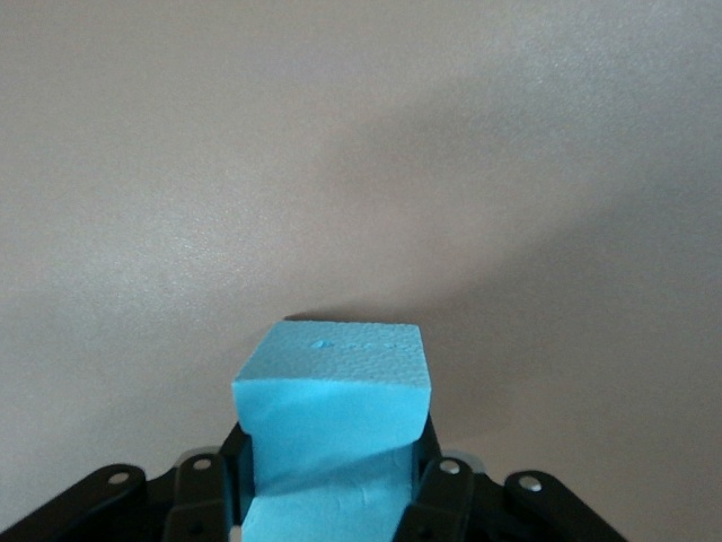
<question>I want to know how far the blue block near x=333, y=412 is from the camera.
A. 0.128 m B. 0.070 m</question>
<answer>A</answer>
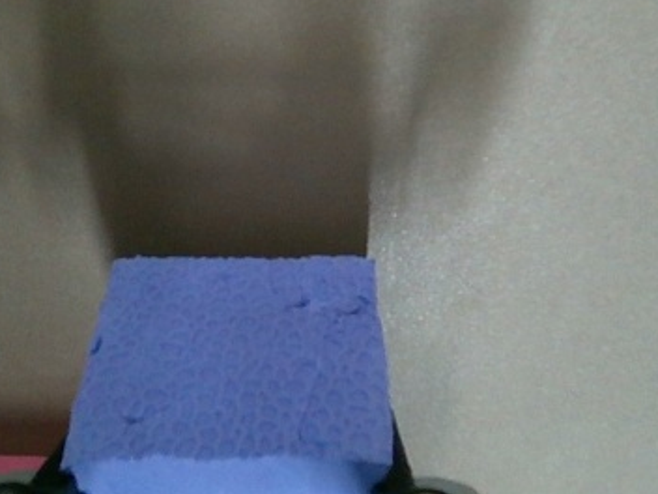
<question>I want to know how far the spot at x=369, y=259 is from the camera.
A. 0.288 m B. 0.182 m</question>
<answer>B</answer>
